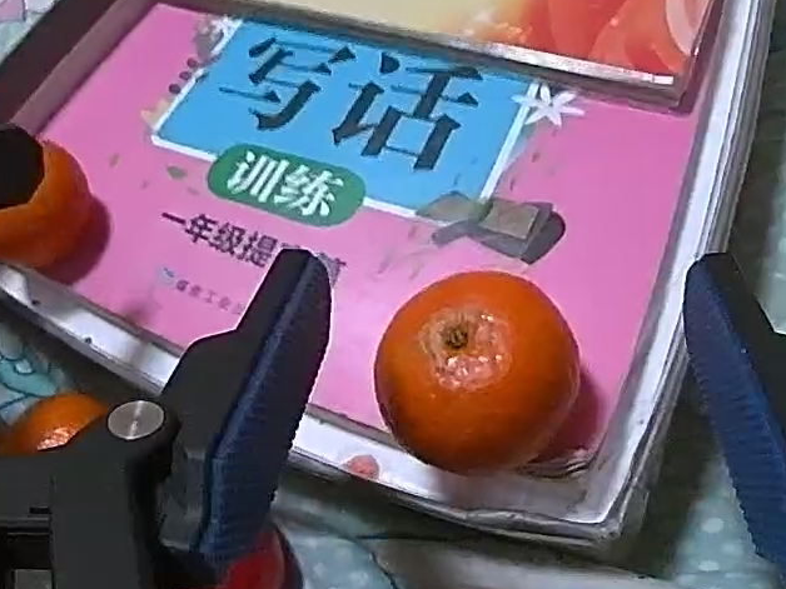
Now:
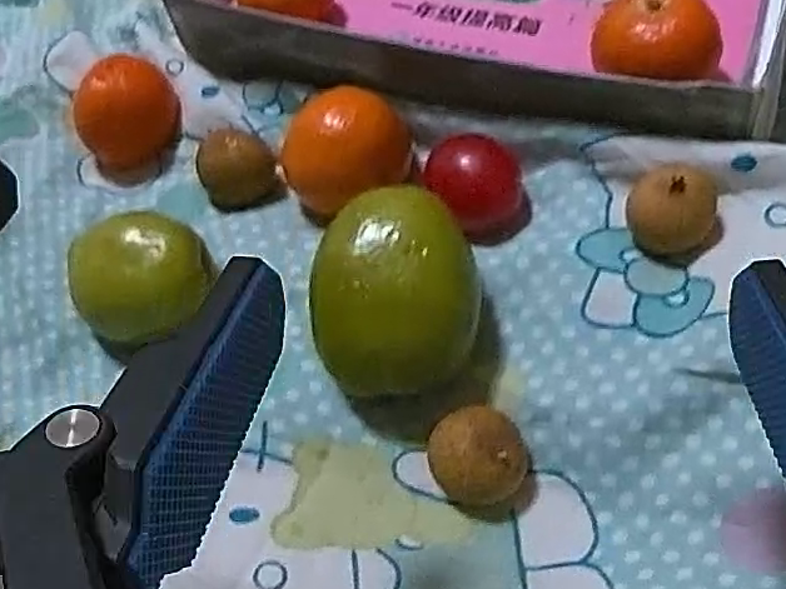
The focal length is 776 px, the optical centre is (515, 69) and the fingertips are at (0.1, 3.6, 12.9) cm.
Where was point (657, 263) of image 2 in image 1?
out of view
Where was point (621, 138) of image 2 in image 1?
[412, 538]
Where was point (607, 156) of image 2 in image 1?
[392, 556]
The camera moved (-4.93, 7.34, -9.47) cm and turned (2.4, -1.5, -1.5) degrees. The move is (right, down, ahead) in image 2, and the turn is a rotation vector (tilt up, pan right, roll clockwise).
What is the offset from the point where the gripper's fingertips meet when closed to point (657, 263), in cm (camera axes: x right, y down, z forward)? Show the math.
Same point in image 1: out of view, so can't triangulate
Estimated depth ~ 19.4 cm
Right of the camera ~ 3.7 cm
Down from the camera ~ 5.0 cm
Offset = (right, down, depth) - fingertips = (3.7, 5.0, 19.4) - (0.1, 3.6, 12.9) = (3.6, 1.4, 6.5) cm
Between the fingers? no
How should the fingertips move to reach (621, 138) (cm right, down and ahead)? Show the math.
Same point in image 1: (412, 538)
Lens distortion: too large to triangulate
Estimated depth ~ 21.4 cm
Right of the camera = (x - centre x) * depth / focal length = (621 - 515) * 21.4 / 776 = 2.9 cm
Down from the camera = (y - centre y) * depth / focal length = (138 - 69) * 21.4 / 776 = 1.9 cm
Offset = (right, down, depth) - fingertips = (2.9, 1.9, 21.4) - (0.1, 3.6, 12.9) = (2.8, -1.7, 8.5) cm
Between the fingers? no
